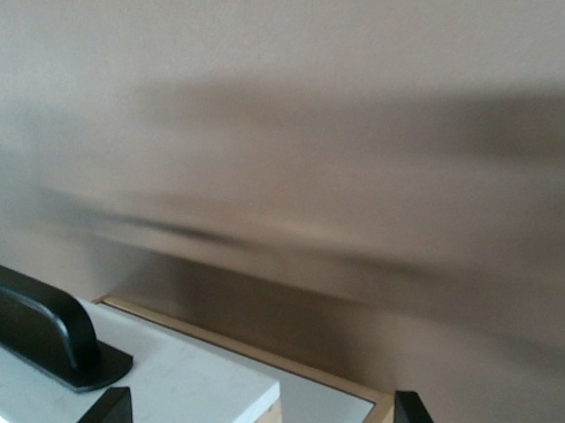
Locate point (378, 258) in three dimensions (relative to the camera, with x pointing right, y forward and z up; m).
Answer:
(0.059, 0.273, -0.029)

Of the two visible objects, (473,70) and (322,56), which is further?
(322,56)

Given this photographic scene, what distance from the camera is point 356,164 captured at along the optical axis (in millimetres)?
264

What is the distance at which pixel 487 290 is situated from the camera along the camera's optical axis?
0.781 ft

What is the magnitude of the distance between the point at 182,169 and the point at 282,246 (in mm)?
104

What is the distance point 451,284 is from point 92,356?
0.626ft

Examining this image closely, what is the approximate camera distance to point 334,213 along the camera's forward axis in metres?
0.28

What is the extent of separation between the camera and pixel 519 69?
202mm

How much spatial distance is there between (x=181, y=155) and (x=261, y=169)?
78mm

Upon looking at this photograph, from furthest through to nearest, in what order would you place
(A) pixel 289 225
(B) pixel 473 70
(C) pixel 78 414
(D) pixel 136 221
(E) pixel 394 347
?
1. (D) pixel 136 221
2. (A) pixel 289 225
3. (E) pixel 394 347
4. (B) pixel 473 70
5. (C) pixel 78 414

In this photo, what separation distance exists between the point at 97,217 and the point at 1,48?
193mm

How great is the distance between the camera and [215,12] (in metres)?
0.29

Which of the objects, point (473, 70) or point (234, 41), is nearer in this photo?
point (473, 70)

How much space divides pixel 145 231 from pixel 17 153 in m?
0.21

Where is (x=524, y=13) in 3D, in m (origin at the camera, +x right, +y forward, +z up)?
(0.106, 0.195, 0.087)

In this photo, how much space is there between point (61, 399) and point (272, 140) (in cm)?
18.8

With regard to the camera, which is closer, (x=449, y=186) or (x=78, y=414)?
(x=78, y=414)

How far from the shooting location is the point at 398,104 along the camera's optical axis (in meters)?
0.24

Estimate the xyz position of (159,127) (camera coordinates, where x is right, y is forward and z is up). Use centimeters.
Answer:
(-9.6, 35.5, 6.6)

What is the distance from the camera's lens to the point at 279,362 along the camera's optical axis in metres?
0.34

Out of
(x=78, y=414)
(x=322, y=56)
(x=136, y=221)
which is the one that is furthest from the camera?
(x=136, y=221)

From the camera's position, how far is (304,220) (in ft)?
0.98

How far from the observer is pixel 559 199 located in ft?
0.68
